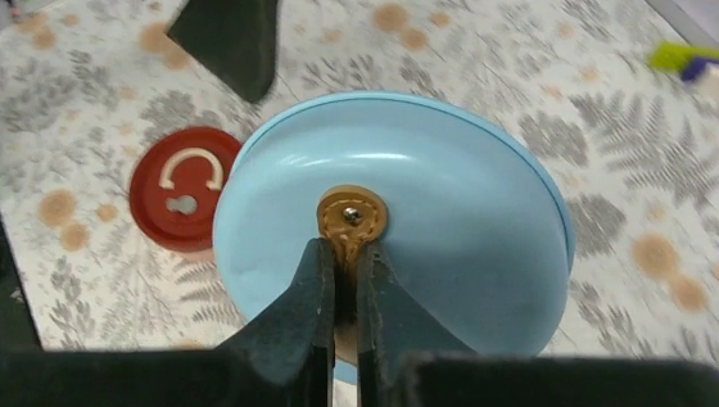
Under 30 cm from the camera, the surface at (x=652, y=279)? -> No.
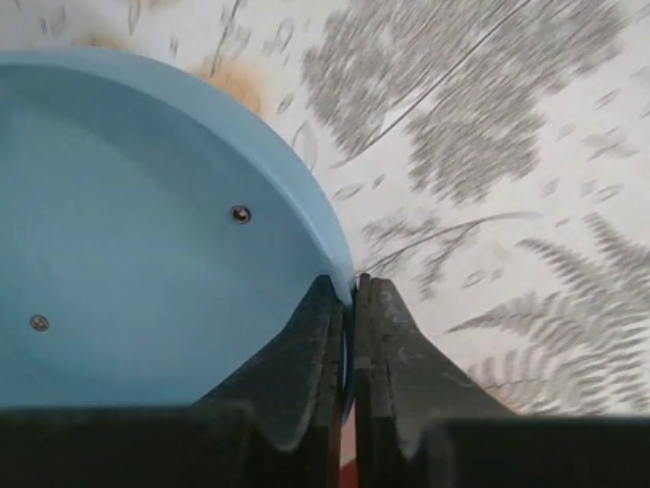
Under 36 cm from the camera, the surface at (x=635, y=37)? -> Yes.
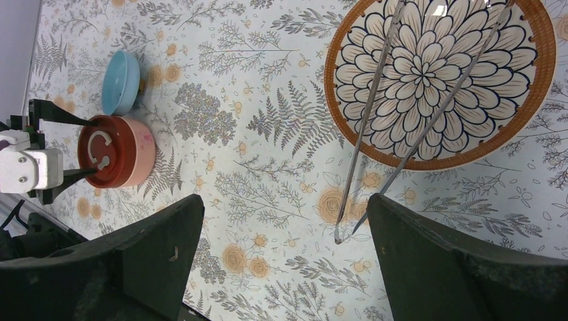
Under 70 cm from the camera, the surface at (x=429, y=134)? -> Yes.
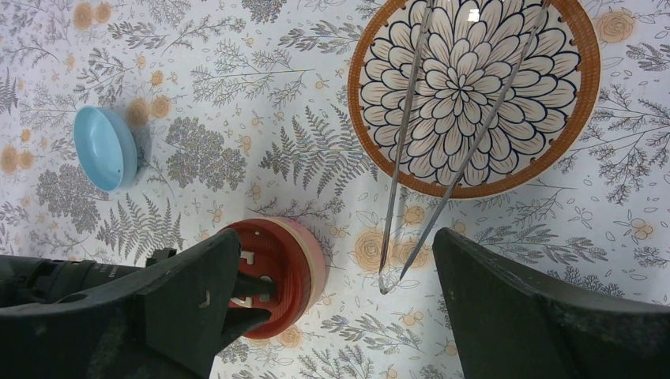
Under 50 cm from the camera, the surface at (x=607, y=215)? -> Yes.
